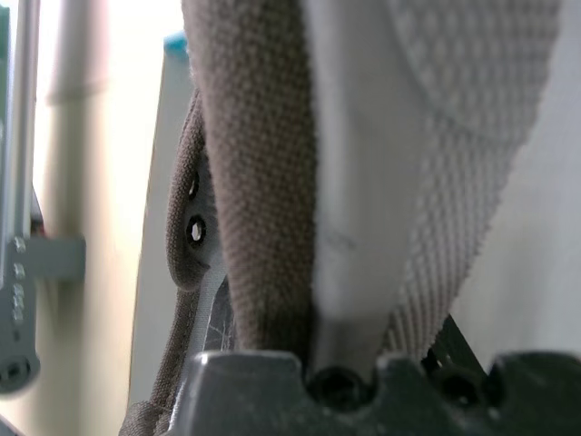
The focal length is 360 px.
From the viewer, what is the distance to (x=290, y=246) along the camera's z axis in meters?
0.069

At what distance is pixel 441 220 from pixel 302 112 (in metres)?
0.031

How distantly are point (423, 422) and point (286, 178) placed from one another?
4.3 centimetres

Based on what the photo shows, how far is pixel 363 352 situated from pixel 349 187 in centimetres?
3.5

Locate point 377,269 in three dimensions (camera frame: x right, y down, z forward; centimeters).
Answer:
(1.7, 0.9, 6.6)

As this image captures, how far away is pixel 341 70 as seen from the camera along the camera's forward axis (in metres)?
0.055

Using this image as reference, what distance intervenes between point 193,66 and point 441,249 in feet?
0.184

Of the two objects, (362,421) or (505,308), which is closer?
(362,421)

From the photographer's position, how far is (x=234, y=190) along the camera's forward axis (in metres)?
0.067

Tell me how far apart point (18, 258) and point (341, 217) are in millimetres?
339

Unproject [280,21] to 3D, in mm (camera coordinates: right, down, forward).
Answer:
(-1, -32, 58)

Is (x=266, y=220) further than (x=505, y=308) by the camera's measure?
No

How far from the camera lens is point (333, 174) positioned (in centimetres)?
6.1

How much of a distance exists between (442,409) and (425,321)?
2.4 centimetres

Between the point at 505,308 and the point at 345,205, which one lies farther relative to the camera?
the point at 505,308

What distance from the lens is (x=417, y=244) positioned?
0.212 ft

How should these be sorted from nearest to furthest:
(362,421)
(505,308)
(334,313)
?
(362,421), (334,313), (505,308)

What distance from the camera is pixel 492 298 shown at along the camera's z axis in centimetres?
16.1

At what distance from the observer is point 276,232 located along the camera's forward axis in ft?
0.222

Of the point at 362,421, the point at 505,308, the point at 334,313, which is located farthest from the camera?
the point at 505,308

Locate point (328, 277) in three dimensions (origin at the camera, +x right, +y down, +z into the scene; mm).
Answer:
(8, 11, 68)

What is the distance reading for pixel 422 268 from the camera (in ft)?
0.220

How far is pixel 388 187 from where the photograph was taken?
60 millimetres
